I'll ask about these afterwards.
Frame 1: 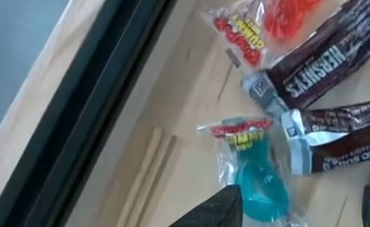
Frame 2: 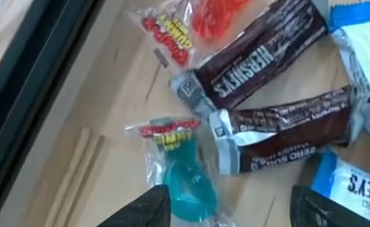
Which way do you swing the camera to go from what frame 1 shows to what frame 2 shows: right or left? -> right
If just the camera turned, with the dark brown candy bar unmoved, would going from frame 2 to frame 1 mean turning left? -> yes
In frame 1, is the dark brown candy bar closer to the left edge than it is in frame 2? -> no
